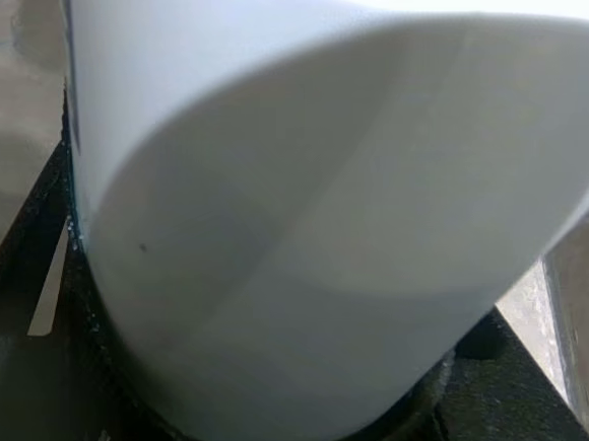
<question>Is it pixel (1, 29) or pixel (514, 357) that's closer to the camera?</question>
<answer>That's pixel (514, 357).</answer>
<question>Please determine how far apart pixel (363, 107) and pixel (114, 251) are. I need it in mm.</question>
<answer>Straight line: 32 millimeters.</answer>
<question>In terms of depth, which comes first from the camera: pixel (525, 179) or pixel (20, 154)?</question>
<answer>Pixel (525, 179) is closer.</answer>
